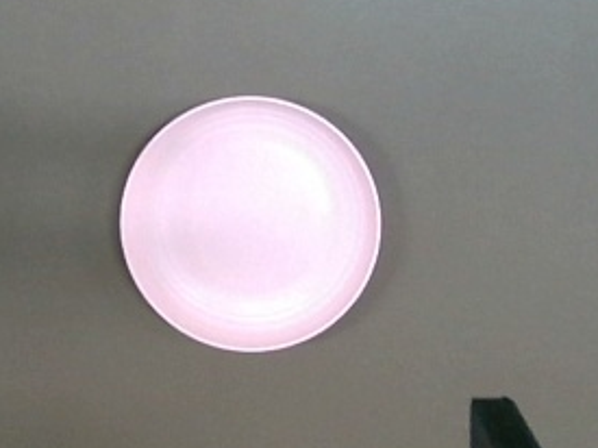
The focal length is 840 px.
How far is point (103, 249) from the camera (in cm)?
66.5
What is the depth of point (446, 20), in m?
0.641
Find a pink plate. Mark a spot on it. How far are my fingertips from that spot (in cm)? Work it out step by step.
Where the fingertips would meet: at (223, 416), depth: about 16.4 cm
Pink plate: at (253, 205), depth: about 64.9 cm
Ahead = object depth - fingertip depth = 64.9 - 16.4 = 48.5 cm
Right of the fingertips: about -0.9 cm
Down from the fingertips: about 1.4 cm
Straight-line distance = sqrt(ahead^2 + right^2 + down^2) = sqrt(48.5^2 + (-0.9)^2 + 1.4^2) = 48.5 cm
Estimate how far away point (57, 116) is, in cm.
65.5
